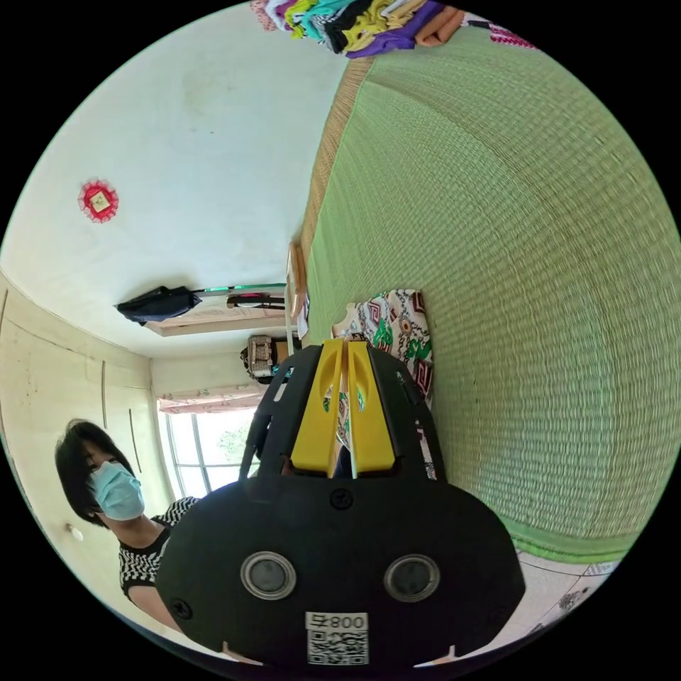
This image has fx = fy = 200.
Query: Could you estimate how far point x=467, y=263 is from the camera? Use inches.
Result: Its depth is about 6.2 inches.
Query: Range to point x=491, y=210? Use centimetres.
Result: Depth: 11.6 centimetres.
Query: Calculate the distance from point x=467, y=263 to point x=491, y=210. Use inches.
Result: 2.2 inches or so.
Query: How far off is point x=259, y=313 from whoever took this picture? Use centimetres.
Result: About 219.8 centimetres from the camera.
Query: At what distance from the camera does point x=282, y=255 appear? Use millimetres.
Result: It's 1245 millimetres away.
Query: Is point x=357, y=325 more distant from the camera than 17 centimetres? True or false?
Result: True
